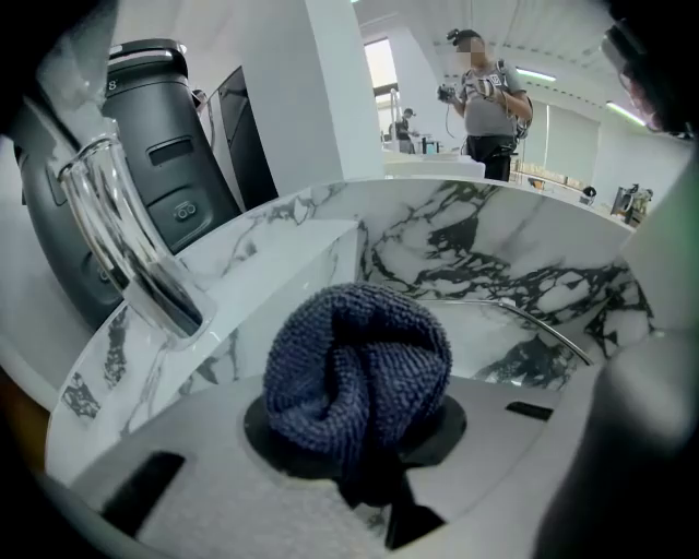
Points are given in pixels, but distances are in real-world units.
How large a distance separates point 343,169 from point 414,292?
0.260 meters

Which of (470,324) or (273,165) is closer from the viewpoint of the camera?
(470,324)

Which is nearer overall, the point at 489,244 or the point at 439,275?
the point at 489,244

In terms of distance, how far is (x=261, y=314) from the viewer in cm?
10.4

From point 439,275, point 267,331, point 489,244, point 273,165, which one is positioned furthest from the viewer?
point 273,165

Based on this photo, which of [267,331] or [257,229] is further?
[257,229]

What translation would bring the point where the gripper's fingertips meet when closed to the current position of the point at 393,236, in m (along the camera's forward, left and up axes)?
(0.080, -0.046, 0.103)

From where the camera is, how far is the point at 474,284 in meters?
0.165

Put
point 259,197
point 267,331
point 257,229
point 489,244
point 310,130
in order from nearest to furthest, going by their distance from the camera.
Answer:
point 267,331 → point 489,244 → point 257,229 → point 310,130 → point 259,197

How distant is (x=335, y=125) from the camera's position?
0.235m

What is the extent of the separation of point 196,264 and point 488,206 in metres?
0.269

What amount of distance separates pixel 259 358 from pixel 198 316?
0.174 feet

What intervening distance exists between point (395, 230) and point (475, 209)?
0.086 meters

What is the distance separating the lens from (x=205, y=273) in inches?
4.98

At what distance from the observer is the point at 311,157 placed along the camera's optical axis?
0.988 feet

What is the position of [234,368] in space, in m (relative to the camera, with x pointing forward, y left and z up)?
(0.089, 0.076, -0.061)

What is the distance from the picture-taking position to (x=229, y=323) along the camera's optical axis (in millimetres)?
92

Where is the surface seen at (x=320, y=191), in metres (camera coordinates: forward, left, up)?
(0.202, 0.037, 0.114)

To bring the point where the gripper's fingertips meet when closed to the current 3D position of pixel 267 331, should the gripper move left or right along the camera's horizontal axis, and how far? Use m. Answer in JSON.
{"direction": "left", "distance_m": 0.067}

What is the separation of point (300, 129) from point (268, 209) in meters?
0.248

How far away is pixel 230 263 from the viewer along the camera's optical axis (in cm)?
14.5

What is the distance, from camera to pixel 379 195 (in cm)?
16.6

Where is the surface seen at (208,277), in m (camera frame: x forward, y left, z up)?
(0.128, 0.131, 0.000)

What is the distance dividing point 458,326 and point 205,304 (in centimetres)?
26.4

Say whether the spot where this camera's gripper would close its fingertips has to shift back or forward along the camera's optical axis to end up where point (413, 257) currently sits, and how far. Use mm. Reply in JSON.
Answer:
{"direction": "forward", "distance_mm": 82}

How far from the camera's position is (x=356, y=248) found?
19.0 centimetres

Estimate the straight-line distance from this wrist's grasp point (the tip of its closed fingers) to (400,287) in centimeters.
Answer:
14.7
